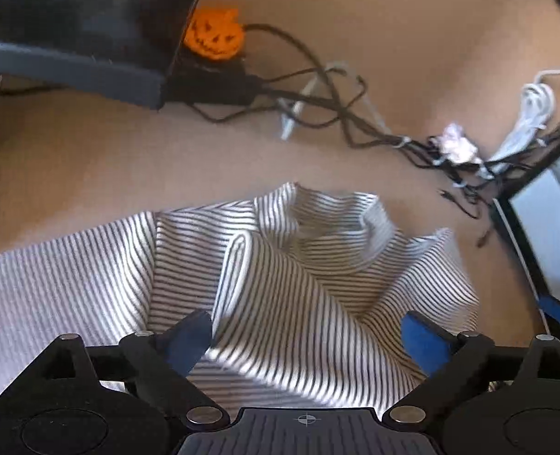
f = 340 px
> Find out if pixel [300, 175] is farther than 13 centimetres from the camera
Yes
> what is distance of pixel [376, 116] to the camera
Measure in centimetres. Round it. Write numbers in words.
Thirty-six centimetres
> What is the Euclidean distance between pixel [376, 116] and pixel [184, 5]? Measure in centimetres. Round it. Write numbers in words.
Twenty-eight centimetres
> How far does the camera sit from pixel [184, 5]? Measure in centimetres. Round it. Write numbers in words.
Eleven centimetres
